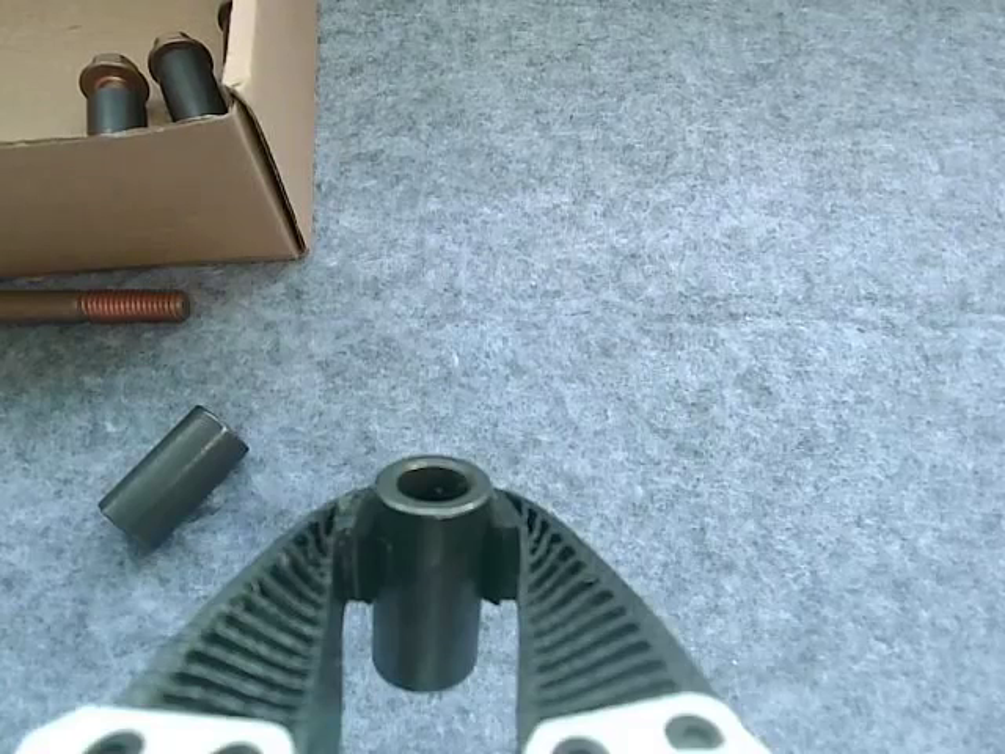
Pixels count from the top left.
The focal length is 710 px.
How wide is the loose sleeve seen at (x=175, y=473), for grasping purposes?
About 1.8 cm.
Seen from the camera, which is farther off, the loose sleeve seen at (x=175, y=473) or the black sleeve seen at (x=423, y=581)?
The loose sleeve.
